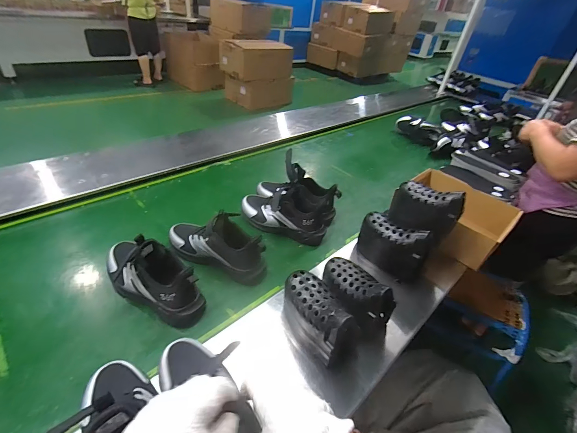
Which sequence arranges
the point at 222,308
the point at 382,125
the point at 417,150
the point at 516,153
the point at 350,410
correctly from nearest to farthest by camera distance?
1. the point at 350,410
2. the point at 222,308
3. the point at 516,153
4. the point at 417,150
5. the point at 382,125

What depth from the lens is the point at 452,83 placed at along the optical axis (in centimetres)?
226.0

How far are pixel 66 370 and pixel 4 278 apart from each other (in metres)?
0.268

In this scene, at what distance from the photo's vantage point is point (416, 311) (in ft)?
2.082

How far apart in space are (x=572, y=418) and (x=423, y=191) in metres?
1.167

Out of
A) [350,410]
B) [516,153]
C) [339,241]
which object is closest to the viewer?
[350,410]

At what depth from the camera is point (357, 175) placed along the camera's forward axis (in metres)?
1.086

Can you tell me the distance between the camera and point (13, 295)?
1.834ft

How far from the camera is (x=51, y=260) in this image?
0.638 meters

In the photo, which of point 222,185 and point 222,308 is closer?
point 222,308

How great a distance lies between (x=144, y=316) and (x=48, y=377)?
0.155 m

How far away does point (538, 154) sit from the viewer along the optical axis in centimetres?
92.5

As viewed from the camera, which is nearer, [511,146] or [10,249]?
[10,249]

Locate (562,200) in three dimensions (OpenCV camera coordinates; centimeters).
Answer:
(86.0, -5.1, 92.6)

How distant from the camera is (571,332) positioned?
57.42 inches

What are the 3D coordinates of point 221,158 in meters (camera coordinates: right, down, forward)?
(-0.237, -0.206, 1.043)

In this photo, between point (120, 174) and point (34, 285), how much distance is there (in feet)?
1.266

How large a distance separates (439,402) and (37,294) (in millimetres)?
1051

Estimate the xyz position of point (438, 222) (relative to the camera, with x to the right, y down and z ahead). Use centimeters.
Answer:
(31.1, 1.3, 61.2)

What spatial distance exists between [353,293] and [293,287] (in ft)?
0.339

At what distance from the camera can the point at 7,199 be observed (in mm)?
712

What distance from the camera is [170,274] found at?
0.543 metres

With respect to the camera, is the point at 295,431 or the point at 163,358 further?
the point at 163,358
